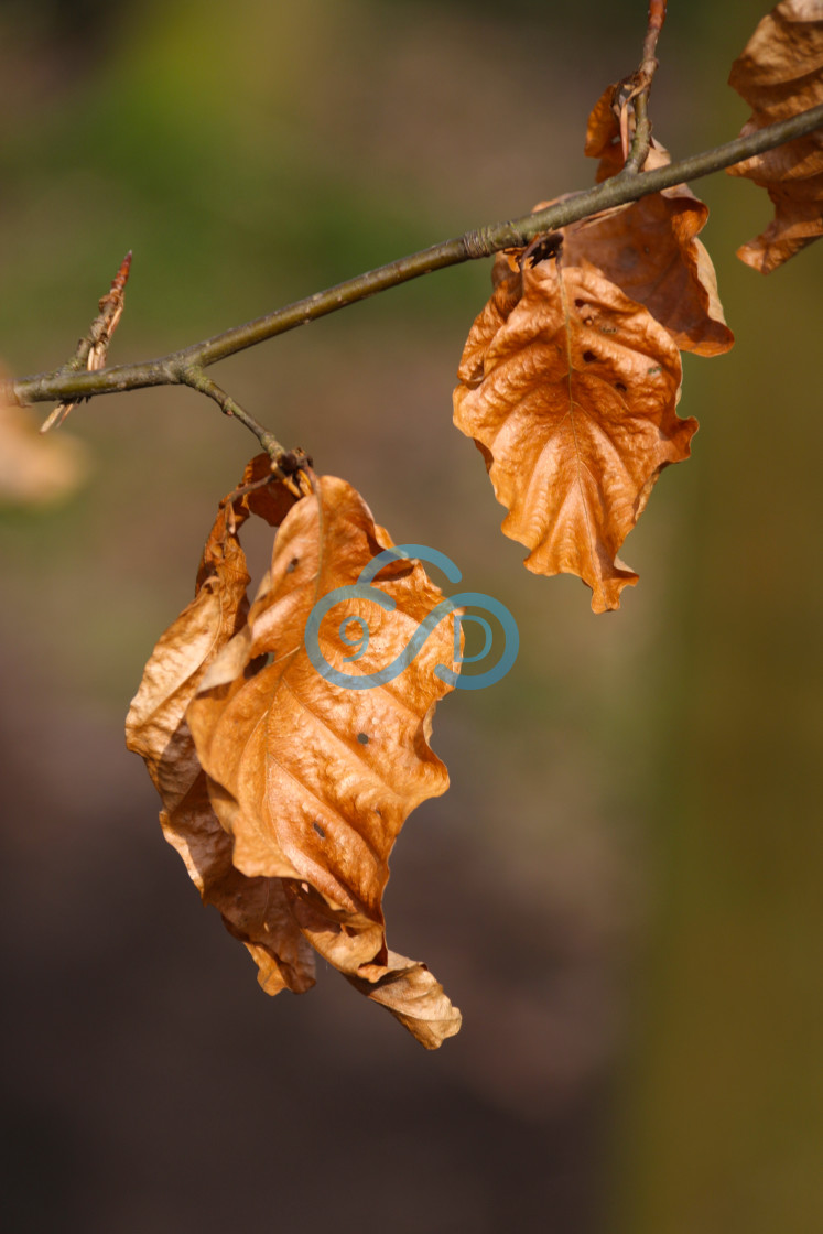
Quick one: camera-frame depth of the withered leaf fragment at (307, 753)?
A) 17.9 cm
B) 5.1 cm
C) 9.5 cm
A
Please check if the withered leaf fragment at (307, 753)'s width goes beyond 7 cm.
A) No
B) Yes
A
